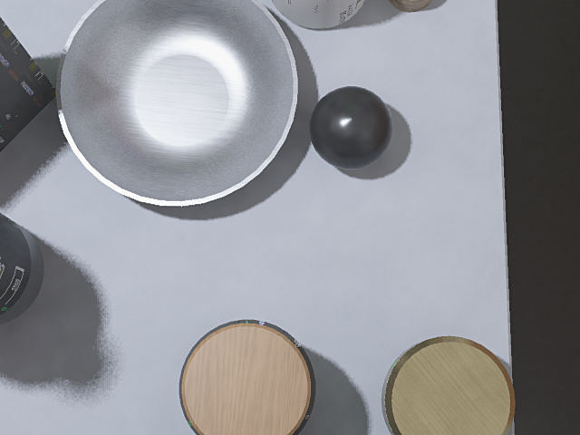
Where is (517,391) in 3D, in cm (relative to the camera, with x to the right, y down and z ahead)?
(31.6, 24.2, 152.3)

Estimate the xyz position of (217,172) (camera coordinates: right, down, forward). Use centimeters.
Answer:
(-5.0, -3.1, 75.5)

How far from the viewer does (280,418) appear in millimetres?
645

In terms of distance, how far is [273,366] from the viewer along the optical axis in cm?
64.9

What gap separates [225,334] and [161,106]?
0.646 ft

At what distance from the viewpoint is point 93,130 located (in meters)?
0.755

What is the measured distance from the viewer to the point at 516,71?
1593mm

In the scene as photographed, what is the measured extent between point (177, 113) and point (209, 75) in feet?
0.117

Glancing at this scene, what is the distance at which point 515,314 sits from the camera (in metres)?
1.539

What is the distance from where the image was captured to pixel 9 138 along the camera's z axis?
0.764 meters

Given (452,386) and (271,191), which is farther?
(271,191)

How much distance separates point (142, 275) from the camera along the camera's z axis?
758 millimetres

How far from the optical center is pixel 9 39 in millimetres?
647

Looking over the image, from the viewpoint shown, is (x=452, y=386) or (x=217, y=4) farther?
(x=217, y=4)

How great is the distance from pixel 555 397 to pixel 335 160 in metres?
0.906

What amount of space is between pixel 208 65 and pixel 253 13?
51 millimetres

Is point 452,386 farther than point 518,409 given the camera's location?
No
